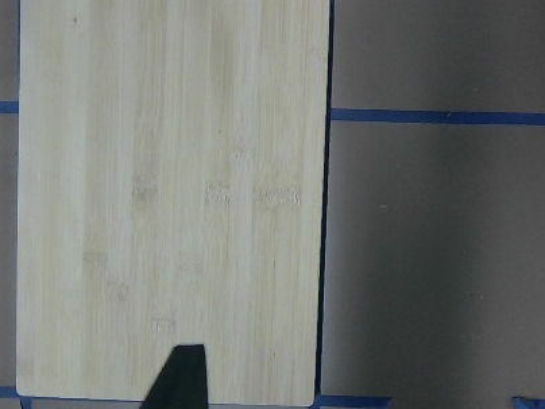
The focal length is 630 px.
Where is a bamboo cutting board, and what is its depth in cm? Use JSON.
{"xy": [174, 108], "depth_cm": 49.5}
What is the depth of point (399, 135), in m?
0.507
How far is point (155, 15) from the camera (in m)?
0.492
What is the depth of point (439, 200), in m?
0.510
